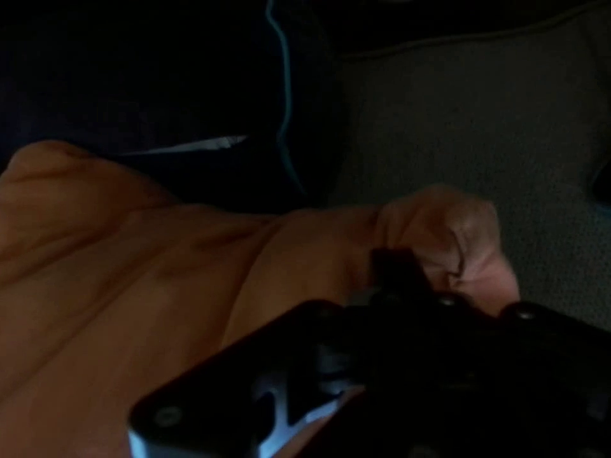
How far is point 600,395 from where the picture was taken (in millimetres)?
103

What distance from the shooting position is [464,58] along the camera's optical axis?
35.1 centimetres

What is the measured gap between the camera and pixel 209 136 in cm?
27.3

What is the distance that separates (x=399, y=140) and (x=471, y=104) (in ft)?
0.181

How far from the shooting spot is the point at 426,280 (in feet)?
0.465

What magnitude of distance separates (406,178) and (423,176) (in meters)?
0.012

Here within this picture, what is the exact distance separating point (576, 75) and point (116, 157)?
30.0 cm

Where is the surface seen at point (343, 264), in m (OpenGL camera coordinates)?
(0.014, -0.013, -0.168)

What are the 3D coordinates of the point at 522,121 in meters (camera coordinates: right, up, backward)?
(0.144, 0.071, -0.310)

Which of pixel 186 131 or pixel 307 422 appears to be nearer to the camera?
pixel 307 422

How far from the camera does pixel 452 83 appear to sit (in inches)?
13.59

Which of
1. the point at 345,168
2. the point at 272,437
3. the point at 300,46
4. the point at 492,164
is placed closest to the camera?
the point at 272,437

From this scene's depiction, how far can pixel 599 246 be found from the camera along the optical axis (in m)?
0.266

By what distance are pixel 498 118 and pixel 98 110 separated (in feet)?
0.837

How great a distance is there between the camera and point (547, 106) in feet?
1.007

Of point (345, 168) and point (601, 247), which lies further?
point (345, 168)

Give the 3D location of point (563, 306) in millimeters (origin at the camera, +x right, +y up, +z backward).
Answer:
(146, -44, -264)

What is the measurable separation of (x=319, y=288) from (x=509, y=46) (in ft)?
0.903

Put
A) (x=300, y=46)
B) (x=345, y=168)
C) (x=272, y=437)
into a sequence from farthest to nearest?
(x=345, y=168) → (x=300, y=46) → (x=272, y=437)

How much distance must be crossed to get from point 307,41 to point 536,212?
0.565 ft

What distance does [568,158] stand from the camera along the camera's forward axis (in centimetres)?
28.9

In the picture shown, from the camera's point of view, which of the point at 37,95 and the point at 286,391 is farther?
the point at 37,95

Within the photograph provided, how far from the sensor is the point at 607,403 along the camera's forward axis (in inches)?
4.03
